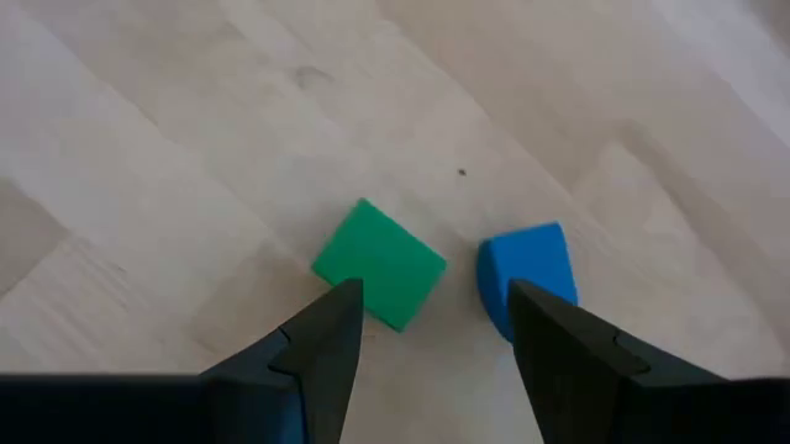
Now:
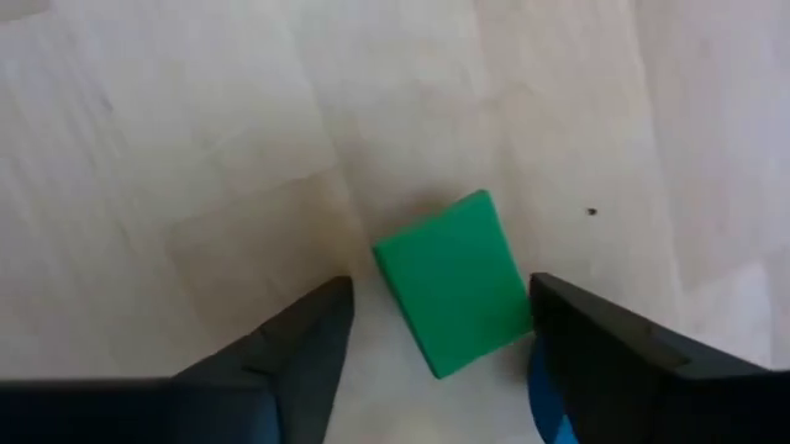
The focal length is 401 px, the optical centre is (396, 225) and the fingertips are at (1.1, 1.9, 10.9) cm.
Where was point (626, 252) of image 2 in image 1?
[504, 186]
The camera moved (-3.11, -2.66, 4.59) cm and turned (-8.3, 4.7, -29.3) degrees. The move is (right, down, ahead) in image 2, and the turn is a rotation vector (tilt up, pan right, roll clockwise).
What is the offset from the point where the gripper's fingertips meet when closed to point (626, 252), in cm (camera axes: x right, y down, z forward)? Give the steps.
Match in image 1: (504, 186)
Lens distortion: small
Corrected for the turn = (504, 186) rotated by (8.3, -4.7, 29.3) degrees = (492, 180)
Disparity in x = 492 - 626 = -134 px
Pixels from centre = 492 - 396 = 96 px
Depth = (focal length · move right - pixels from centre · move ahead) / disparity = (401 · (-3.11) - 96 · 4.59) / (-134) = (-1247.11 - 440.64) / (-134) = -1687.75 / (-134) = 12.6 cm
Right of the camera = (x - centre x) · depth / focal length = (626 - 396) · 12.6 / 401 = 7.2 cm
Down from the camera = (y - centre y) · depth / focal length = (252 - 225) · 12.6 / 401 = 0.8 cm
From the fingertips = (right, down, depth) - fingertips = (7.2, 0.8, 12.6) - (1.1, 1.9, 10.9) = (6.1, -1.1, 1.7) cm
Would the fingertips close on that exact spot? no
